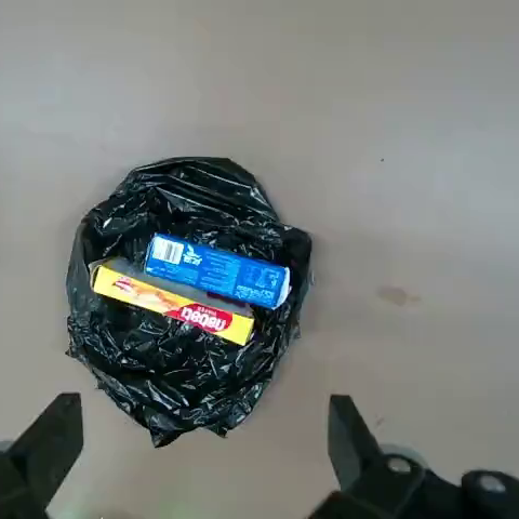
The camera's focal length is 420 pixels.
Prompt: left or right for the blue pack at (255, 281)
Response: right

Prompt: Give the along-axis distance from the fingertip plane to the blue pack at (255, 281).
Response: 38.7 centimeters

